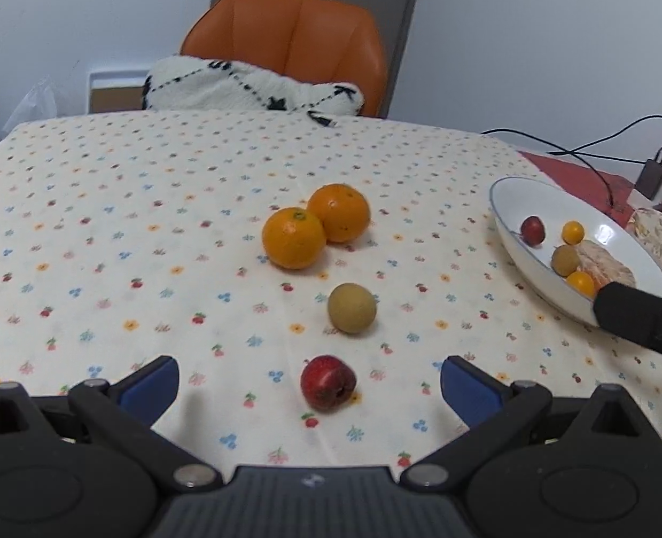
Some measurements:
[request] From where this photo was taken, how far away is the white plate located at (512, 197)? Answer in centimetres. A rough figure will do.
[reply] The camera is 35 cm from the white plate located at (512, 197).
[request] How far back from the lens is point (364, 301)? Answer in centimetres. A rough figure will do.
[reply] It's roughly 21 cm from the lens.
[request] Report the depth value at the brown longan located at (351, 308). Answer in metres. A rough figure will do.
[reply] 0.21 m or so.
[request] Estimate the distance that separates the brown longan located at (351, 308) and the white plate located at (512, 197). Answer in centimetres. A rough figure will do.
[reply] Best guess: 23 cm.
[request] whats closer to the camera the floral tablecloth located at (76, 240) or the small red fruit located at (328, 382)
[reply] The small red fruit is nearer the lens.
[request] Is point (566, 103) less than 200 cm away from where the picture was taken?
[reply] yes
